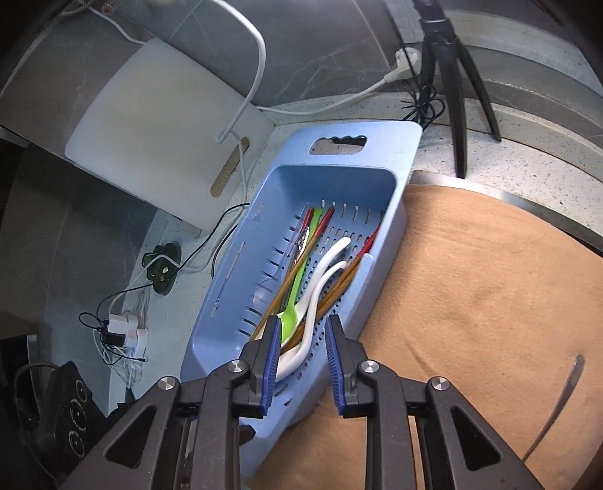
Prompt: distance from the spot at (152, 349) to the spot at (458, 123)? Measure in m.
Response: 0.725 m.

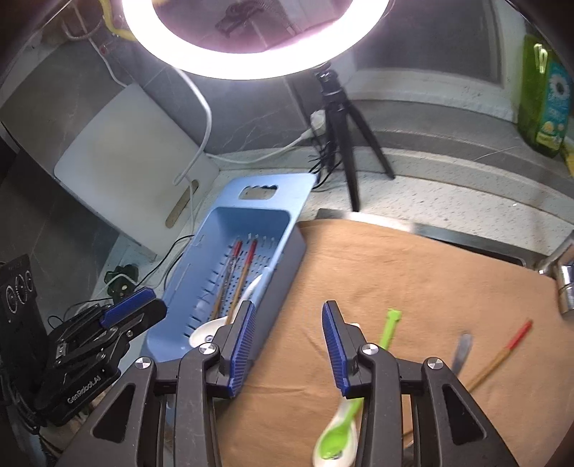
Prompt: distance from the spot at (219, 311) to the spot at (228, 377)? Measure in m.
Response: 0.287 m.

